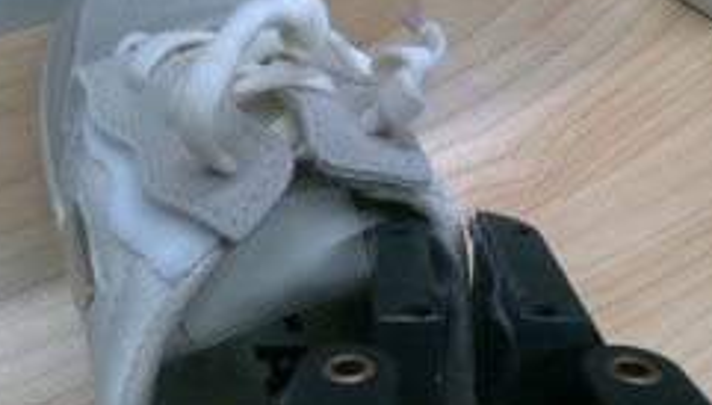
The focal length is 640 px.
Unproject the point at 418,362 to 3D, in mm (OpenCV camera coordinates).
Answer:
(8, 19, 76)

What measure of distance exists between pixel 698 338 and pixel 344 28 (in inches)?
5.38

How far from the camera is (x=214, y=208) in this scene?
0.269 ft

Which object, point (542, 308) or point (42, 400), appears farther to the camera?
point (42, 400)

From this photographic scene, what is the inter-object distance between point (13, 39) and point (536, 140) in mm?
148

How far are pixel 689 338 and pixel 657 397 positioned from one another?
12.5 centimetres

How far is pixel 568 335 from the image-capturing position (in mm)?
77

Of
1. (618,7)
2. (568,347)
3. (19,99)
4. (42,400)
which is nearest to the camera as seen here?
(568,347)

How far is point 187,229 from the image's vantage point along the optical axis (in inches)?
3.27

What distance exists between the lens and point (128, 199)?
0.288 ft

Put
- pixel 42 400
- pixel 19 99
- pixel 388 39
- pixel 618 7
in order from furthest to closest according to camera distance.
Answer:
pixel 618 7, pixel 388 39, pixel 19 99, pixel 42 400

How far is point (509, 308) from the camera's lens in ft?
0.268

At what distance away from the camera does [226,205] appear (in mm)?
82

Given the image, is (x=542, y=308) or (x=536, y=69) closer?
(x=542, y=308)

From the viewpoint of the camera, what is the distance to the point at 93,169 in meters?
0.093

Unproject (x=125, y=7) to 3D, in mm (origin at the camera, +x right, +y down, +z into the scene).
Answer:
(-45, -38, 131)

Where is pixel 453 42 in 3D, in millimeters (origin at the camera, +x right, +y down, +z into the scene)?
(31, -50, 202)

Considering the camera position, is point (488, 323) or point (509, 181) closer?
point (488, 323)

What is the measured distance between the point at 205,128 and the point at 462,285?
1.67 inches

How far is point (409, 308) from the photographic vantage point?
0.079m

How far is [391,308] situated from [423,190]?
24 millimetres

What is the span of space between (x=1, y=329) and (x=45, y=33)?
0.082 meters

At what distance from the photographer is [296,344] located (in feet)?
0.356
